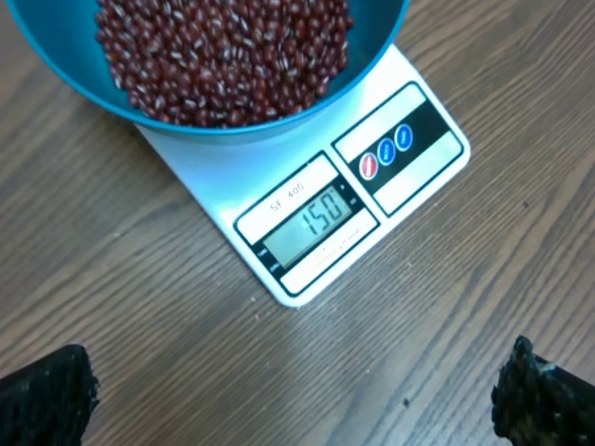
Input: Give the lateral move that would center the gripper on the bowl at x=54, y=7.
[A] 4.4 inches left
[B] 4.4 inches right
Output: A
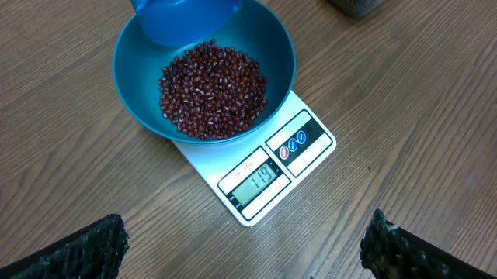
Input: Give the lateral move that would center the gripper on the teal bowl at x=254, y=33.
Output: 0.2 inches right
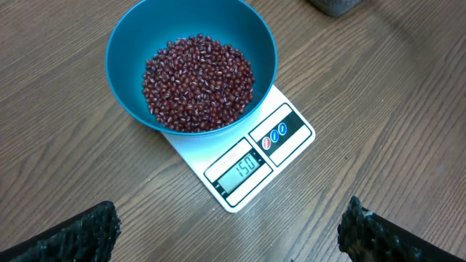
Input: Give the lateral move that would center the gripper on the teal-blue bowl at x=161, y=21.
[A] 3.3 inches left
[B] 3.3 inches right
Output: A
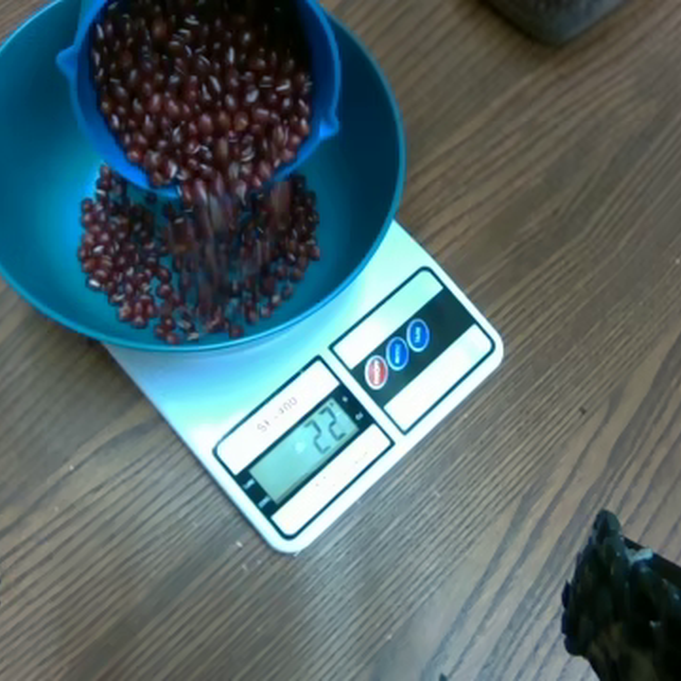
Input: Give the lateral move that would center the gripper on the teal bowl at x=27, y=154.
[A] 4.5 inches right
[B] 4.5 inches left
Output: B
